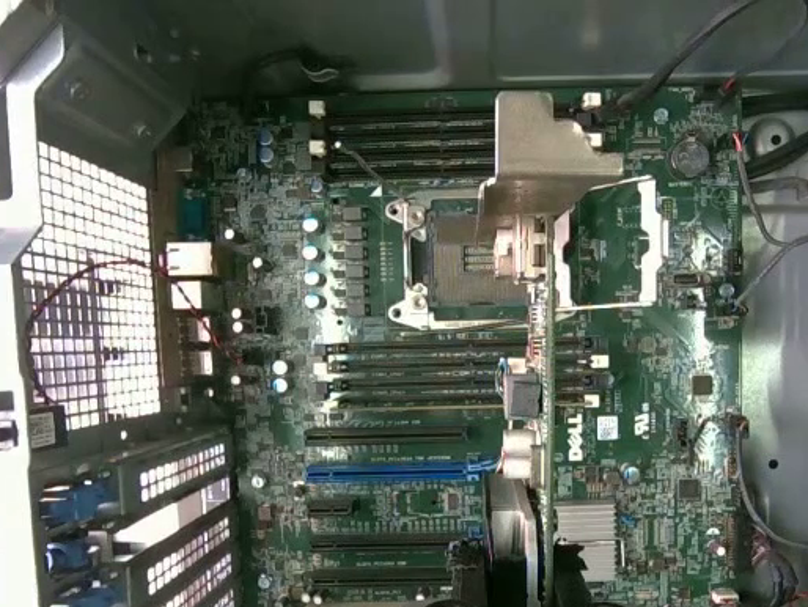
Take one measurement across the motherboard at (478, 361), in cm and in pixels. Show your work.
Actual span ≈ 28.3 cm
Opposite edges: (230, 370), (739, 352)
Span in the image = √((739 − 230)² + (370 − 352)²) = 509 px
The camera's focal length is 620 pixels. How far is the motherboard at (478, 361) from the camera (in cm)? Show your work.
Distance = focal length × actual span / span in the image = 620 × 28.3 / 509 = 34.5 cm
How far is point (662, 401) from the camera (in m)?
0.34
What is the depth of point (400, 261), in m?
0.34
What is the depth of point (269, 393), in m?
0.35
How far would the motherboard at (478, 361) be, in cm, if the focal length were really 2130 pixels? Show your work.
Distance = focal length × actual span / span in the image = 2130 × 28.3 / 509 = 118.4 cm
